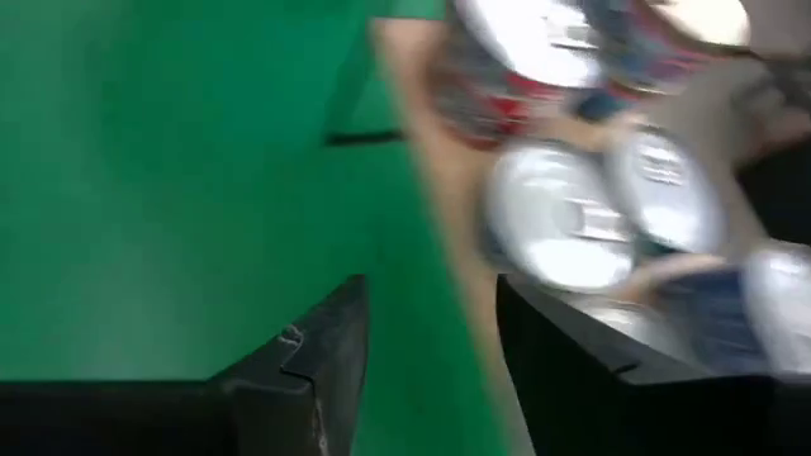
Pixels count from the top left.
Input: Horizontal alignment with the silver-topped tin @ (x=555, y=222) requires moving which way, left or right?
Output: Pretty sure it's right.
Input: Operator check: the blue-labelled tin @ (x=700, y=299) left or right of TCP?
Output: Hmm, right.
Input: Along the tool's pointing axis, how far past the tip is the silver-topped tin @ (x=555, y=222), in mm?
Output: Approximately 92 mm.
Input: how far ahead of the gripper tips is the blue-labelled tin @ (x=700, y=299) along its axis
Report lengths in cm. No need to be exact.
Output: The blue-labelled tin @ (x=700, y=299): 9 cm.
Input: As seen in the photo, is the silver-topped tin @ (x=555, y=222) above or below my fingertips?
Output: The silver-topped tin @ (x=555, y=222) appears above the fingertips in the photo.
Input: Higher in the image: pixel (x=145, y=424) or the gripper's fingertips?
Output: In the image, the gripper's fingertips appear higher than pixel (x=145, y=424).
